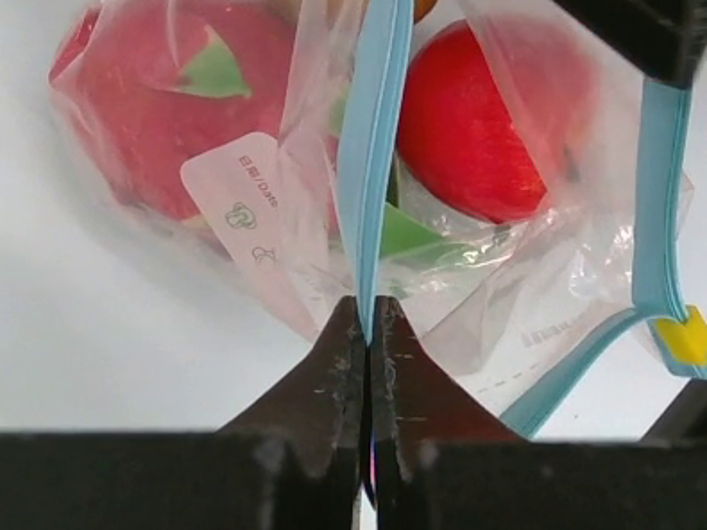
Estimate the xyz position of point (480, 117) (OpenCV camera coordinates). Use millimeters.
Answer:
(41, -49, 229)

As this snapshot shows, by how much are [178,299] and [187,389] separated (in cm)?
3.7

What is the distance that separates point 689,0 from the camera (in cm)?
13.5

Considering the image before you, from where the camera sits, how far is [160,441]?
3.6 cm

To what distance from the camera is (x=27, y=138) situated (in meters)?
0.280

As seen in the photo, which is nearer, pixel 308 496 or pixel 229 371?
pixel 308 496

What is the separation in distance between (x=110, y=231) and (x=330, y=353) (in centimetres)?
20.1

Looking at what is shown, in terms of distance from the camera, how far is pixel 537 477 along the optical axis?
3.4 centimetres

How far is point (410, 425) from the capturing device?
0.084 metres

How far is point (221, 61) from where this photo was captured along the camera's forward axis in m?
0.217

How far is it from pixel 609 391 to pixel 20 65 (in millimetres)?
284

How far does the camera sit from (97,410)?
29.1cm

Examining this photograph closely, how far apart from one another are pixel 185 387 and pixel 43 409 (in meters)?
0.056

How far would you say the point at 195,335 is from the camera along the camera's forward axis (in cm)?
29.3

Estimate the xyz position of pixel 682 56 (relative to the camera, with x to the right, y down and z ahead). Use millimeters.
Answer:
(72, -46, 148)

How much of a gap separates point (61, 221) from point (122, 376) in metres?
0.068

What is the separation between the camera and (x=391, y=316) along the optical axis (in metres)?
0.134

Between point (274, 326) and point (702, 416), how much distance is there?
20.1cm

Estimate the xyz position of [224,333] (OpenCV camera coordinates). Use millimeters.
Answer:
(-54, 28, 294)

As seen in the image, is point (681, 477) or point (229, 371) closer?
point (681, 477)

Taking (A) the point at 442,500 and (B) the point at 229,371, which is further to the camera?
(B) the point at 229,371
